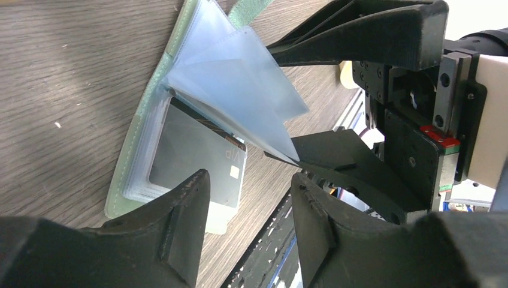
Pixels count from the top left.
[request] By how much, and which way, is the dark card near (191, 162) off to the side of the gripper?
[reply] 3.7 centimetres left
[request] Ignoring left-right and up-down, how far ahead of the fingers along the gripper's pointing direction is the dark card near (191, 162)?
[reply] 1.6 centimetres
